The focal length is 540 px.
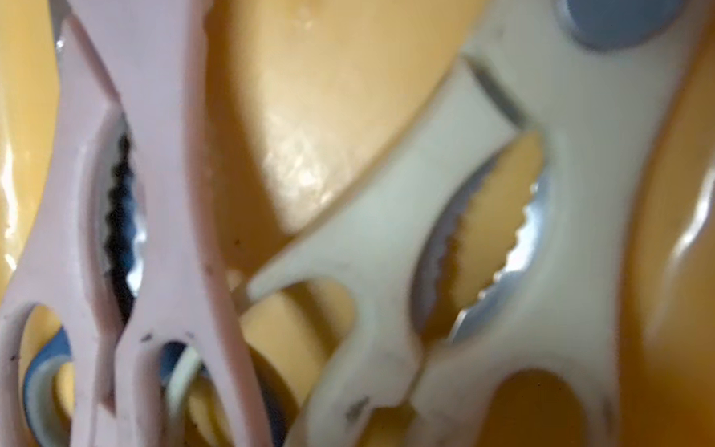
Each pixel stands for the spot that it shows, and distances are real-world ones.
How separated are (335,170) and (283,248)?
0.72 inches

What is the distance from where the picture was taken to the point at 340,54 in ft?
0.33

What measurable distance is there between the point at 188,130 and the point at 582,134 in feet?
0.20

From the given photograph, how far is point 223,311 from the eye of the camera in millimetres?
94

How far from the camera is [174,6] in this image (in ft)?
0.28

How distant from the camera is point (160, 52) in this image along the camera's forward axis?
0.290 feet

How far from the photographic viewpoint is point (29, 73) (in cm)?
10.5

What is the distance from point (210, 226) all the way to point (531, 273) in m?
0.06

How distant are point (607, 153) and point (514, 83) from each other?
17 mm

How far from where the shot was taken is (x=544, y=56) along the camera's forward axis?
0.09 metres

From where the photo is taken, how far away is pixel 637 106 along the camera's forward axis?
8.9 centimetres

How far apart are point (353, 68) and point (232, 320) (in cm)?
4.7

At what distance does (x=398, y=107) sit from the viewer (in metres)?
0.10

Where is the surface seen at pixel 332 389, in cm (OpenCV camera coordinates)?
(-0.5, 3.1, 10.5)

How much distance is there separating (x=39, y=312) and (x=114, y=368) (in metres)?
0.03

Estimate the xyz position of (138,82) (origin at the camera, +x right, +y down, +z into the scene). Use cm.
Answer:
(-3.7, -2.2, 9.0)

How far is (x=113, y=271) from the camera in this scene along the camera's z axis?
10.4cm

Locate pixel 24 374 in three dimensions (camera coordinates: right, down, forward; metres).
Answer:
(-0.079, 0.033, 0.113)
